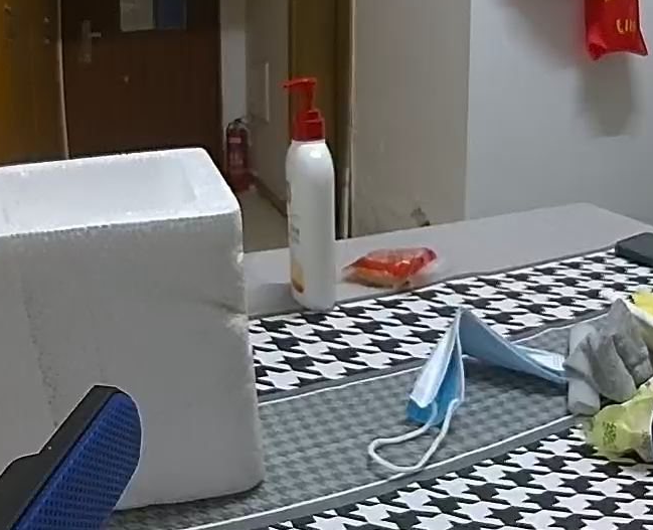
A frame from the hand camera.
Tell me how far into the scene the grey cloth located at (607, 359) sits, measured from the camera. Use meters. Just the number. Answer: 0.376
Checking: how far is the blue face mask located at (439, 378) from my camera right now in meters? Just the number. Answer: 0.384
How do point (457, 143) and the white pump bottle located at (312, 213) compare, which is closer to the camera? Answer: white pump bottle located at (312, 213)
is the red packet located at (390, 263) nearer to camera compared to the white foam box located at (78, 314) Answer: Nope
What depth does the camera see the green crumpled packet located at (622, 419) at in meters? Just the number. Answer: 0.327
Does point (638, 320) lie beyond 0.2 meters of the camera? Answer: Yep
